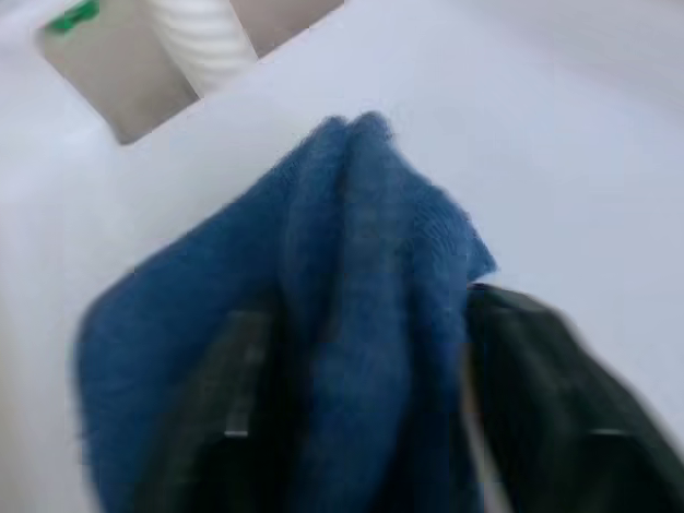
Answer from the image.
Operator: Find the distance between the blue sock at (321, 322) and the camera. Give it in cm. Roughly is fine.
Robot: Approx. 7 cm
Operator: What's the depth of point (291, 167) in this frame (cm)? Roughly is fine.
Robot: Approx. 10 cm
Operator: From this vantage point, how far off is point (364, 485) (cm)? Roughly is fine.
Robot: Approx. 6 cm
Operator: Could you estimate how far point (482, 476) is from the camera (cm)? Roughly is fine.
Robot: Approx. 7 cm
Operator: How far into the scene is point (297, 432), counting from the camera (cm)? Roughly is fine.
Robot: Approx. 6 cm
